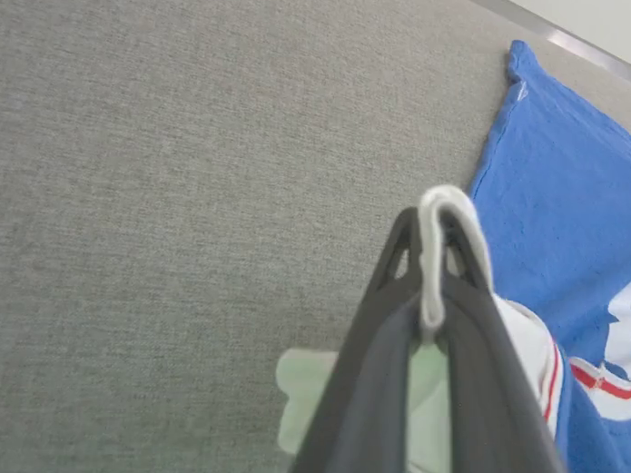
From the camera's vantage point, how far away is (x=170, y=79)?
0.663 ft

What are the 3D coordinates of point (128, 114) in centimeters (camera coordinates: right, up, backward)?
(-7.3, 4.9, -18.9)

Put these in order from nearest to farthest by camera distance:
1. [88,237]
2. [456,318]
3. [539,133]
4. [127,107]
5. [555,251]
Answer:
1. [456,318]
2. [88,237]
3. [127,107]
4. [555,251]
5. [539,133]

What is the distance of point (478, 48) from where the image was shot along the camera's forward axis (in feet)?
1.028

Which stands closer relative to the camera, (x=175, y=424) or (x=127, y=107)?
(x=175, y=424)

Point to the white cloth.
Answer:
(434, 243)

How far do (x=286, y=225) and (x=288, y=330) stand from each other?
4.3 cm

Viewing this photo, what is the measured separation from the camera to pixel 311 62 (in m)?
0.235

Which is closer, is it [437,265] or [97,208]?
[437,265]

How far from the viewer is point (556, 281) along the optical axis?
0.760ft

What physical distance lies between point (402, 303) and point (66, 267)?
129 millimetres

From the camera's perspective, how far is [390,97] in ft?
0.804

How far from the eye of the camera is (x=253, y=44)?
8.94 inches

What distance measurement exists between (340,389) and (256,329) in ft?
0.366

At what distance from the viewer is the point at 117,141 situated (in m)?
0.184

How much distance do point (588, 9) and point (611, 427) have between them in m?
1.212

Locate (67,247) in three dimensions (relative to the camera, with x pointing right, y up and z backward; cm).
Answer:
(-8.0, -0.3, -16.4)

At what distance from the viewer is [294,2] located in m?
0.255
